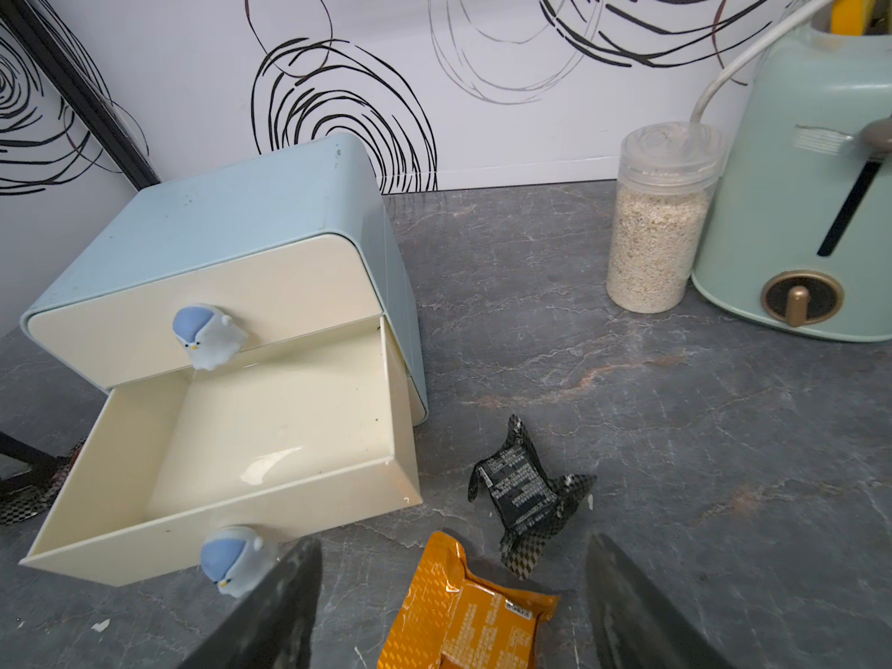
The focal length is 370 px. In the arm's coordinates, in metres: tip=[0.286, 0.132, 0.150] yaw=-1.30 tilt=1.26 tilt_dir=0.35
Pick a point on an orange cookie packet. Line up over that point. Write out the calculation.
Orange cookie packet: pixel (464, 623)
Where the gripper would land: (518, 639)
Gap right in the picture ≈ -0.027 m
Gap up in the picture ≈ 0.007 m
Picture right, in the arm's axes = (cos(yaw), sin(yaw)) = (cos(-1.30), sin(-1.30)) = (0.267, -0.964)
Picture up, in the arm's axes = (-sin(yaw), cos(yaw)) = (0.964, 0.267)
Move = gap right × picture right + gap up × picture up = -0.027 × (0.267, -0.964) + 0.007 × (0.964, 0.267) = (0.000, 0.028) m
New position = tip + move = (0.286, 0.132) + (0.000, 0.028) = (0.286, 0.160) m
Length of the move = √(0.000² + 0.028²) = 0.028 m
Lined up to begin with (within 0.02 m)? 0.028 ≥ 0.02, so no
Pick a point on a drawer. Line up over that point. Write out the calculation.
Drawer: pixel (274, 442)
Where the gripper would land: (518, 639)
Gap right in the picture ≈ -0.135 m
Gap up in the picture ≈ 0.088 m
Picture right, in the arm's axes = (cos(yaw), sin(yaw)) = (cos(-1.30), sin(-1.30)) = (0.267, -0.964)
Picture up, in the arm's axes = (-sin(yaw), cos(yaw)) = (0.964, 0.267)
Move = gap right × picture right + gap up × picture up = -0.135 × (0.267, -0.964) + 0.088 × (0.964, 0.267) = (0.049, 0.154) m
New position = tip + move = (0.286, 0.132) + (0.049, 0.154) = (0.335, 0.286) m
Length of the move = √(0.049² + 0.154²) = 0.162 m
Lined up to begin with (within 0.02 m)? 0.162 ≥ 0.02, so no
